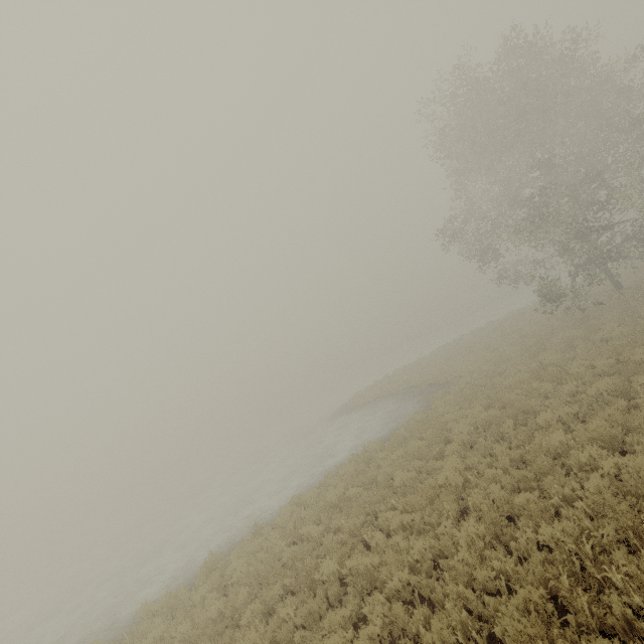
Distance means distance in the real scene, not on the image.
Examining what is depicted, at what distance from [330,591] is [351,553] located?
983 millimetres

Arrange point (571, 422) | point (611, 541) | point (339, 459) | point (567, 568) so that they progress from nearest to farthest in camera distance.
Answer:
point (567, 568) < point (611, 541) < point (571, 422) < point (339, 459)

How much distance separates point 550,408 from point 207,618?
11376 millimetres

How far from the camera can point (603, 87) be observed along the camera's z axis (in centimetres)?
1888

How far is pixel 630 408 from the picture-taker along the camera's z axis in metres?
8.75

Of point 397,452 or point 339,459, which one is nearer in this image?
point 397,452

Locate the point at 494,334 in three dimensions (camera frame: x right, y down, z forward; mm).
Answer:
(15659, 1141, 29219)

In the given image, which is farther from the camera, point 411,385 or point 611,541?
point 411,385

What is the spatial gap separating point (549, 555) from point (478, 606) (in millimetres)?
1515

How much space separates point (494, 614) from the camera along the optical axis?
5.11 metres

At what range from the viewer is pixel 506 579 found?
5734mm

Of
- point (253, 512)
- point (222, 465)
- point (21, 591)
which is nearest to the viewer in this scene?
point (253, 512)

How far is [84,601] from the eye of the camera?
15727mm

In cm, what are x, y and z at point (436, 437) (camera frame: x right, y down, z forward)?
(443, 447, 1248)

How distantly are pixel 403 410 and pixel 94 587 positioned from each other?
64.6ft

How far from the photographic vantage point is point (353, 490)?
10938 millimetres

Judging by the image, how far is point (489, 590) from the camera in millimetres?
5664

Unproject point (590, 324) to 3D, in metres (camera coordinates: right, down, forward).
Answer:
(14.29, 0.13, 17.16)

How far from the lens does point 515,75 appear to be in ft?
60.4

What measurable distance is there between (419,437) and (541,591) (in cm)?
916

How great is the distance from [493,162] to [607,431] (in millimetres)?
19063

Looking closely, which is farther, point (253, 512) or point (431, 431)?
point (253, 512)
